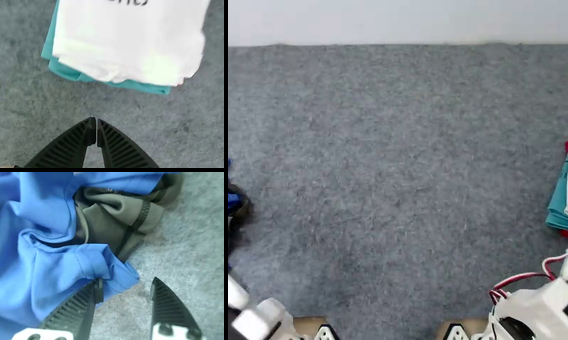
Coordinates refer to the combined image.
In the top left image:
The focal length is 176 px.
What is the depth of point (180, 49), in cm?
16.8
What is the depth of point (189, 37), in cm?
16.6
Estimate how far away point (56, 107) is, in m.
0.243
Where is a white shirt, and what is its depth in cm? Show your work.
Position in the image: (132, 39)
Edge pixels: (43, 47), (203, 47)
Apparent size = 203 - 43 = 160 px
True size ≈ 15.8 cm
Depth = focal length × true size / apparent size = 176 × 15.8 / 160 = 17.4 cm
